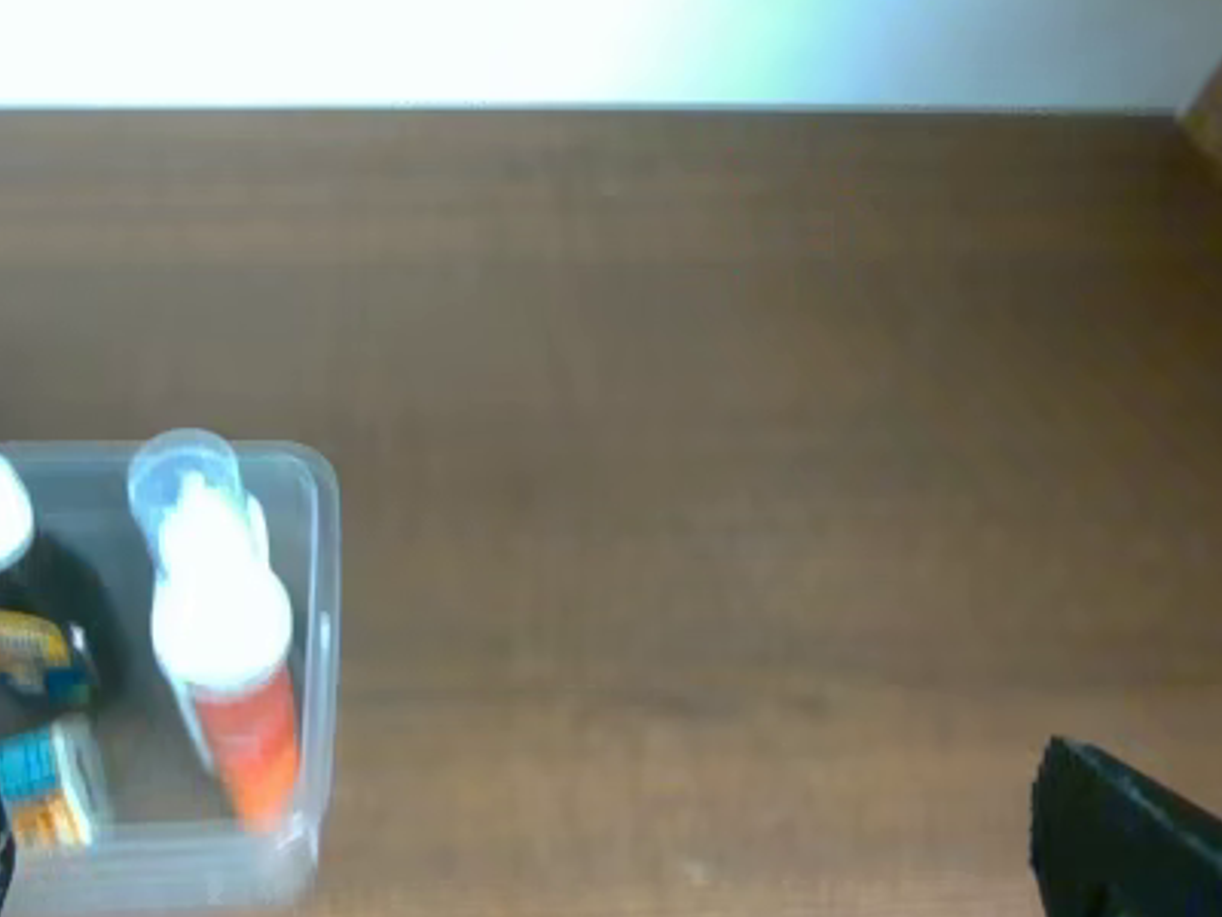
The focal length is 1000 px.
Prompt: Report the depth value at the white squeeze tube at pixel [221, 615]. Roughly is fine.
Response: That's 25 centimeters.

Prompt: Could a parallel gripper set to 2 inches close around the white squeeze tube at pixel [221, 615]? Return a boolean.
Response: true

